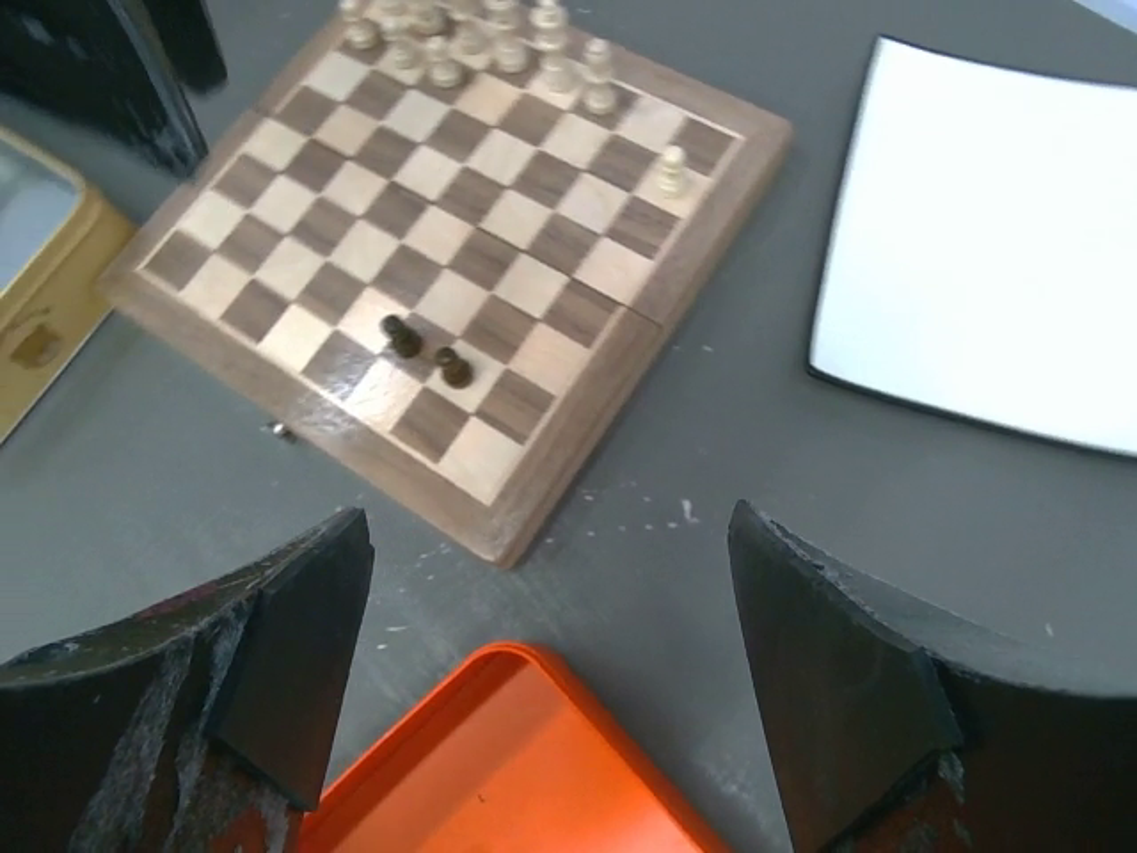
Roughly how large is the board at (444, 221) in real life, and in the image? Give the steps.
True size ≈ 24.5 cm
Edges: (300, 436), (541, 78)
Apparent size = √((541 - 300)² + (436 - 78)²) = 432 px
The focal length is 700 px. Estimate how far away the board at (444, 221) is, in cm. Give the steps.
Distance = focal length · true size / apparent size = 700 · 24.5 / 432 = 39.7 cm
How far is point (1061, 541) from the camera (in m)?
0.325
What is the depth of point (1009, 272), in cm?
35.1
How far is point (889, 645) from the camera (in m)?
0.081
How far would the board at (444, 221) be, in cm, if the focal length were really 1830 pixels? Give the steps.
Distance = focal length · true size / apparent size = 1830 · 24.5 / 432 = 103.8 cm
